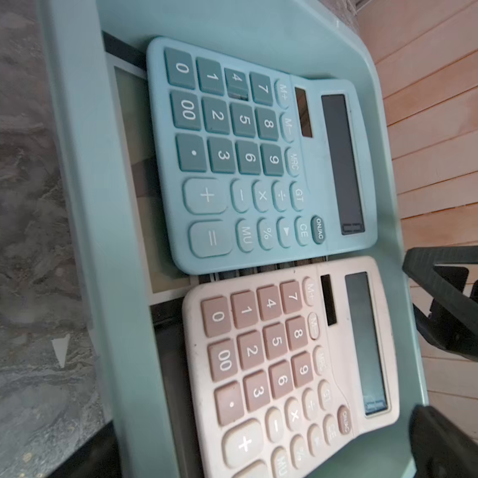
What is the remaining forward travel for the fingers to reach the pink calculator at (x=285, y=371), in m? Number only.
0.043
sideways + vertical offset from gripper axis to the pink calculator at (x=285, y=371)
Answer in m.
0.005 right; 0.027 down
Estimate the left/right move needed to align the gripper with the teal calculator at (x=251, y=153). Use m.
0.013 left
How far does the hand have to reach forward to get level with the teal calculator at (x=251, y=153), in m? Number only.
0.095
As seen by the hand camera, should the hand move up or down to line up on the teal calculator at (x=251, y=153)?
up
